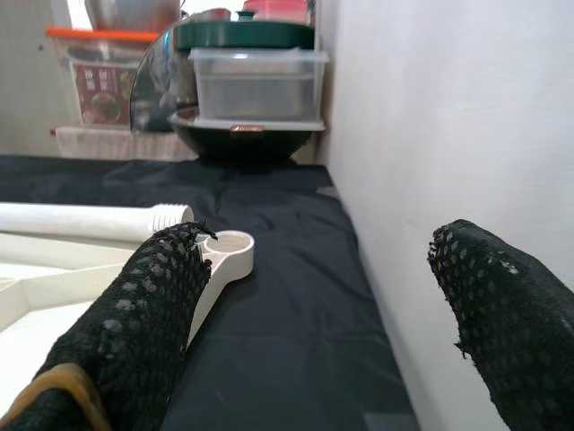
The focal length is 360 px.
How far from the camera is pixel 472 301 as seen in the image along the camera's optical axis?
8.2 centimetres

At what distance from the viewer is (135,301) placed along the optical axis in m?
0.065

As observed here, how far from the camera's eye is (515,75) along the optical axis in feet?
0.632

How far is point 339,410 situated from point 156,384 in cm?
20.5

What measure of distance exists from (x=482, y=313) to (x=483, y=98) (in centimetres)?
18.2

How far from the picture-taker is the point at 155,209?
15.19 inches

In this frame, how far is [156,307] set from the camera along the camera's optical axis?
6.8 cm

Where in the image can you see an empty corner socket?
(229, 243)

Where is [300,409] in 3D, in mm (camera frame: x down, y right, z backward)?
(127, 7, -236)

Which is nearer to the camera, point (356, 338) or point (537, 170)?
point (537, 170)

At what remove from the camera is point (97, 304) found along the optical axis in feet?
0.207

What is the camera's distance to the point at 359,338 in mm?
302

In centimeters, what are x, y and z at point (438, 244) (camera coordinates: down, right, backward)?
(0.8, 4.0, -9.7)

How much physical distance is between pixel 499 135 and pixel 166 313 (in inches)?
8.03

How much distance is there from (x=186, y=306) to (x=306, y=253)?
35.8 cm

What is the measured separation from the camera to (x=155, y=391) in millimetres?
66

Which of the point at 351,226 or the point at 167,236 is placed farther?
the point at 351,226
